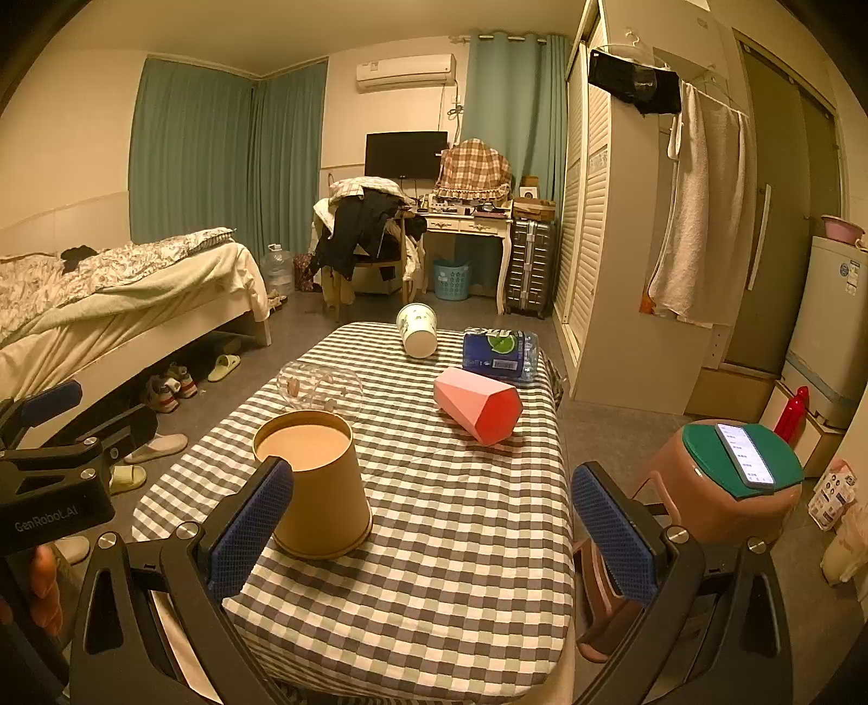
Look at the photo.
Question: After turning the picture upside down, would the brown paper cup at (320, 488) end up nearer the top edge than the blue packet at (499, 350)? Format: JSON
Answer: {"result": "yes"}

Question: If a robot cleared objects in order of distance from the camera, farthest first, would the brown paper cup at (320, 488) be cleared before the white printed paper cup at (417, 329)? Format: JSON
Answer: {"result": "no"}

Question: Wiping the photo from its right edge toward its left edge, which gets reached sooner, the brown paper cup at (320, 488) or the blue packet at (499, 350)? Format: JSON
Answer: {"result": "the blue packet"}

